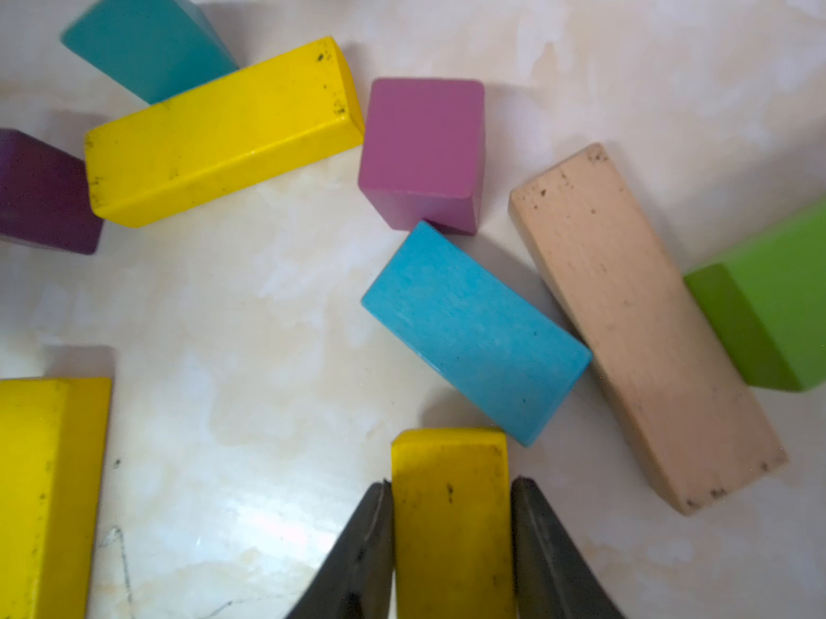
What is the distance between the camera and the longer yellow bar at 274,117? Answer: It's about 11.2 centimeters away.
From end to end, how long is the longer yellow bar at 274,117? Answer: My estimate is 9.2 centimeters.
